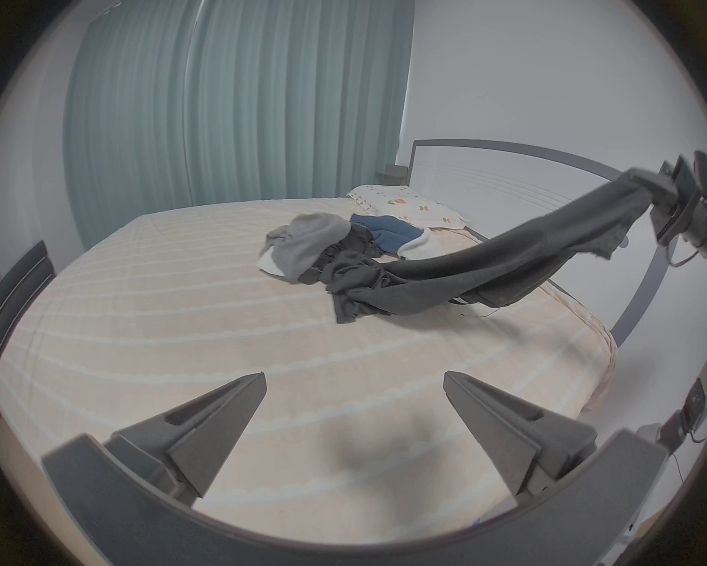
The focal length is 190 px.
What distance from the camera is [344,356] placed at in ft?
0.911

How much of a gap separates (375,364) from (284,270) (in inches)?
10.17

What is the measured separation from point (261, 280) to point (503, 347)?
1.702 feet

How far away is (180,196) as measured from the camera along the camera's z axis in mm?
1146

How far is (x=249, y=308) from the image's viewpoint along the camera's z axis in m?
0.338

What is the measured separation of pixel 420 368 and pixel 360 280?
0.643ft

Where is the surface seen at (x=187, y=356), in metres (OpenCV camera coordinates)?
(-0.256, 0.114, 0.232)

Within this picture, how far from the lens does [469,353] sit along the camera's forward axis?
29.1 centimetres

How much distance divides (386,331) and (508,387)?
22.4 centimetres

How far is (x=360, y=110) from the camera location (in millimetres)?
1202

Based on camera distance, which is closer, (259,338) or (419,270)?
(259,338)

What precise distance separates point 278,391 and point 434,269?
0.295 meters

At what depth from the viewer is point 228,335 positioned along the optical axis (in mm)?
281

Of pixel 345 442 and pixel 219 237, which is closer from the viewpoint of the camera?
pixel 345 442

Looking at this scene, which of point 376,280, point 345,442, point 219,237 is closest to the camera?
point 345,442

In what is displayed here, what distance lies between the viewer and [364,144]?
4.560ft

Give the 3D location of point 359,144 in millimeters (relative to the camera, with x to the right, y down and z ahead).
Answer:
(50, -1129, 1383)

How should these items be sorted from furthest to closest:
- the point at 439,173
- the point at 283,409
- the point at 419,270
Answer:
the point at 439,173 → the point at 419,270 → the point at 283,409

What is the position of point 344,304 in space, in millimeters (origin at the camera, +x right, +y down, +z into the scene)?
(-17, 40, 359)

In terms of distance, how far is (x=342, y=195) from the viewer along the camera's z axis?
1597mm

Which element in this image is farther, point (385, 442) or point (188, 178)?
point (188, 178)

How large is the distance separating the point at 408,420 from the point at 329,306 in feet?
0.771

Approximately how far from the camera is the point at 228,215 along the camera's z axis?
2.670 ft
